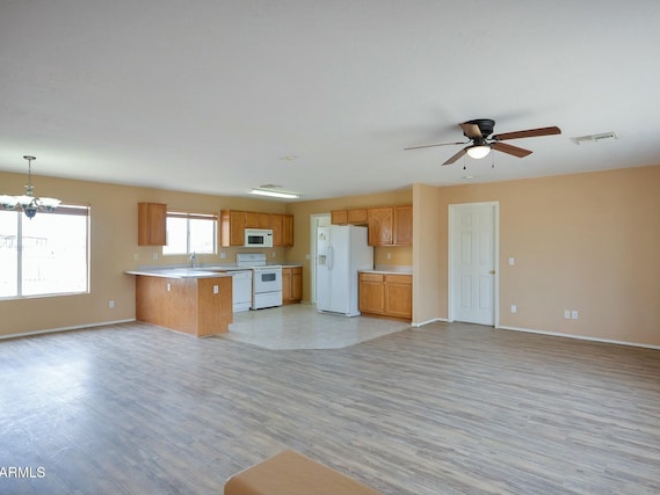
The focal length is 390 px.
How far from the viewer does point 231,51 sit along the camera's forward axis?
2254mm

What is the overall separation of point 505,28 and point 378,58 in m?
0.69

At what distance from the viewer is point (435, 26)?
6.56 ft

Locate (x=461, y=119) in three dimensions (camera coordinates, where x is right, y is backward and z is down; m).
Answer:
(1.13, -3.40, -1.10)

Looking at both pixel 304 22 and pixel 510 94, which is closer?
pixel 304 22

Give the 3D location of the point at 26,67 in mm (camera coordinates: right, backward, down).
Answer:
(-1891, -2463, -1119)

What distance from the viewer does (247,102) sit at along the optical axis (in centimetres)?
306

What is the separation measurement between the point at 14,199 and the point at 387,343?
16.9ft

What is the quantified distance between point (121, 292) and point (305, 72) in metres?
6.03

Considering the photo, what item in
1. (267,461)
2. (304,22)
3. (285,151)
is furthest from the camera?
(285,151)

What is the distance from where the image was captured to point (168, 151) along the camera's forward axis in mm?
4549

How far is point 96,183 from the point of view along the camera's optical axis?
6674mm

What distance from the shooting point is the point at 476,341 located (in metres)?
5.70

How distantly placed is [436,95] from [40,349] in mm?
5698

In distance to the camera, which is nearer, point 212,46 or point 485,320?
point 212,46

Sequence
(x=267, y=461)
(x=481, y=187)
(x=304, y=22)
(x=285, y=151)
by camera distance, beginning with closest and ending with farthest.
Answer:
(x=267, y=461) < (x=304, y=22) < (x=285, y=151) < (x=481, y=187)

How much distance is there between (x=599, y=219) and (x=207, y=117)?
218 inches

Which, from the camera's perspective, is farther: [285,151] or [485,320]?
[485,320]

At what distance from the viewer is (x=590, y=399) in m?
3.52

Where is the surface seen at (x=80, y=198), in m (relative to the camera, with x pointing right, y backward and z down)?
(-4.09, -6.49, -0.80)

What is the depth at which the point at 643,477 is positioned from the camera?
92.6 inches

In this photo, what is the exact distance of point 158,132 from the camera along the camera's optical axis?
3825 mm

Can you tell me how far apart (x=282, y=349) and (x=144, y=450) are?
262 cm
